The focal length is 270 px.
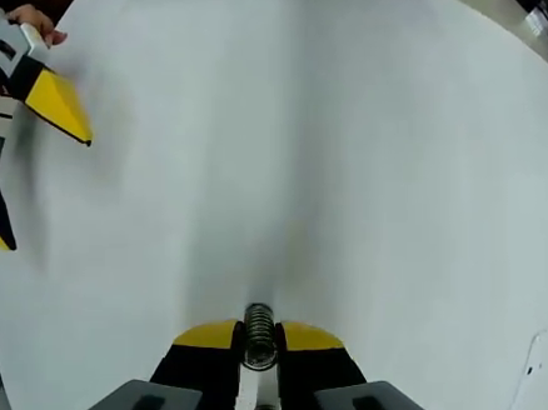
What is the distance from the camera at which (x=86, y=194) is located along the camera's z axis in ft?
0.491

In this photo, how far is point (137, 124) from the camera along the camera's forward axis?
16.0 cm

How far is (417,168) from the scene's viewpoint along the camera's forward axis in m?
0.167

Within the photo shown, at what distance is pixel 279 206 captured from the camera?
156mm

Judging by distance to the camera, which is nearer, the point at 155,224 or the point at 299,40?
the point at 155,224

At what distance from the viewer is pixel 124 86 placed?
16.5 cm

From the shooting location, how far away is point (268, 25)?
182mm

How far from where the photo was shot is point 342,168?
0.163m

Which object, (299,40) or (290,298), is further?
(299,40)

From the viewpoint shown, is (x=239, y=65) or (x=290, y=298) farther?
(x=239, y=65)

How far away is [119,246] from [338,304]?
14.0 centimetres

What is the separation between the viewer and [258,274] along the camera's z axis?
149 mm

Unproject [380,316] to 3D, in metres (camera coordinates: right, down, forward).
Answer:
(0.069, 0.070, 0.149)

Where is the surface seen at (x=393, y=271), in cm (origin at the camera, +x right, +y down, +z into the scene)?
(7.7, 4.2, 15.4)

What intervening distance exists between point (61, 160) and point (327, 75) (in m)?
0.211

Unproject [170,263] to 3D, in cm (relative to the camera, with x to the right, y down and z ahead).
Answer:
(-6.1, 3.5, 14.6)

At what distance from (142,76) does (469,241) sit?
0.919ft

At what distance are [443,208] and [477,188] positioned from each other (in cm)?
4.7

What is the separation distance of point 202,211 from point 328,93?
0.387ft

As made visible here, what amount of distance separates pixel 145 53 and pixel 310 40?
0.440 ft

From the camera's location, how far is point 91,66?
0.168 m
